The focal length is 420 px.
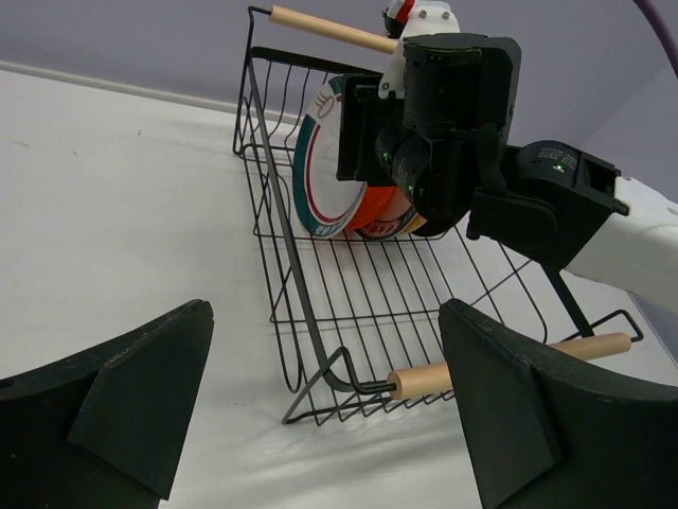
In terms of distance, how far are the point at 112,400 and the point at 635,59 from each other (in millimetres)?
997

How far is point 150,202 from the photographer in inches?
19.46

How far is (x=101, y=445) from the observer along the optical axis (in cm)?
8.2

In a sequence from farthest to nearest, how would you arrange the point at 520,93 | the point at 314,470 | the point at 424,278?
the point at 520,93
the point at 424,278
the point at 314,470

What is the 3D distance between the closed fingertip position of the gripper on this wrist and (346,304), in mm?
370

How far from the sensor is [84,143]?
0.506 m

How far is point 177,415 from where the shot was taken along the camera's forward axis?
0.390 ft

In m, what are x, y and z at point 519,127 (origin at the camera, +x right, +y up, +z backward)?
(0.370, 0.277, -0.858)

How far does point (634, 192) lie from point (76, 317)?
1.527 ft

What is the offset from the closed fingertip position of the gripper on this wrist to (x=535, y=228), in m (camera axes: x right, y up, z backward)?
(0.126, 0.036, -0.107)

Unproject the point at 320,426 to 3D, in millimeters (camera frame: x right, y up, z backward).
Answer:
(-22, -168, -418)

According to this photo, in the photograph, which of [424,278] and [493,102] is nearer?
[493,102]

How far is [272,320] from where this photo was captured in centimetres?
46.3

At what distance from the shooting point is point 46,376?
0.260ft

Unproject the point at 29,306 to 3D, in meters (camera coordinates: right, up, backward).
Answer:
(-0.288, -0.043, -0.377)

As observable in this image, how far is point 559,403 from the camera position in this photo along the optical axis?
0.229ft

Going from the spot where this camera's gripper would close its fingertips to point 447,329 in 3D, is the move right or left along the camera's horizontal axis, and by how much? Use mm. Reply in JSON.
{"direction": "right", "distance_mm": 43}

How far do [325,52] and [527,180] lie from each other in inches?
19.20

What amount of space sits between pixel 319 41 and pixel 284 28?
5.6 cm

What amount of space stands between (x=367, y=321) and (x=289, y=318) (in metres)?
0.100

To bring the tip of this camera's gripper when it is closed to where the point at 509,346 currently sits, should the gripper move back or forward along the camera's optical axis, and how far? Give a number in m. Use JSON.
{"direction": "back", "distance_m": 0.053}

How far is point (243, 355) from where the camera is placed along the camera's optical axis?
1.407 ft

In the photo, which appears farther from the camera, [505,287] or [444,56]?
[505,287]

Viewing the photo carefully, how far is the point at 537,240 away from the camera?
10.23 inches

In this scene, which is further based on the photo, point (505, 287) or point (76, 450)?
point (505, 287)

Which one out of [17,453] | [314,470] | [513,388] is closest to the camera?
[17,453]

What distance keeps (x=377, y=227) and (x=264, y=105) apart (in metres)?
0.293
